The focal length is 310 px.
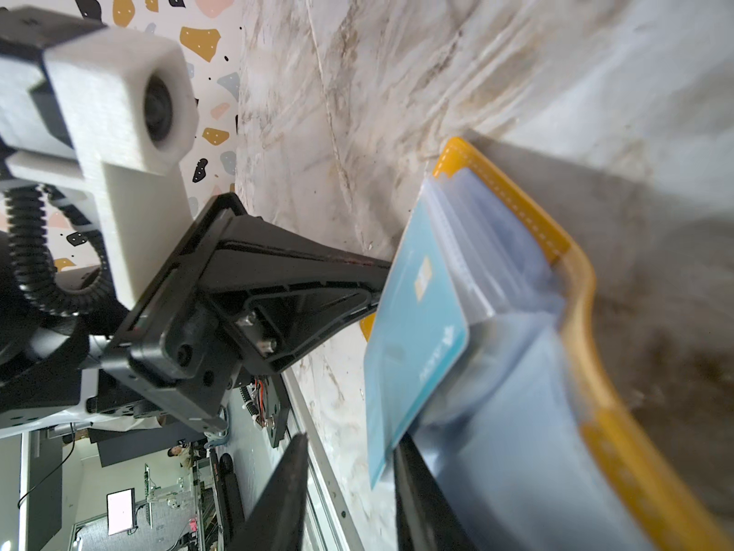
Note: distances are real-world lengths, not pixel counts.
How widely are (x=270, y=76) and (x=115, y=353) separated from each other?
0.956 feet

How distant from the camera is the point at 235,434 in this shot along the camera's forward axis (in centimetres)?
56.8

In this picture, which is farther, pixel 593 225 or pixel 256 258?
pixel 256 258

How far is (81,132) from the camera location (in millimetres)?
78

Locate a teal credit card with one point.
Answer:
(417, 343)

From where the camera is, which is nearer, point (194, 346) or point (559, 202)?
point (559, 202)

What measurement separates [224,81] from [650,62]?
1.833 feet

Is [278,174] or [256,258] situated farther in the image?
[278,174]

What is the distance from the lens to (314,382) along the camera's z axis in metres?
0.242

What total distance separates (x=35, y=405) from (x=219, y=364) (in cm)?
13.8

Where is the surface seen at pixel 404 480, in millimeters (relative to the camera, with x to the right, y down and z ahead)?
(9, 47, 77)

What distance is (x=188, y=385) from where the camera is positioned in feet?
0.388

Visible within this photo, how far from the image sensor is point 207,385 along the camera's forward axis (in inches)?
5.08

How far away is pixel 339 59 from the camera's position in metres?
0.186

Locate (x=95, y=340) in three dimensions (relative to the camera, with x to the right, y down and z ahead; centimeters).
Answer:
(-13.7, 3.0, 14.9)

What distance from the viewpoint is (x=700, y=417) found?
6.6 centimetres

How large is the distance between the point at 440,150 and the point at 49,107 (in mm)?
120

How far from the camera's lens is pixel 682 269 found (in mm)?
67
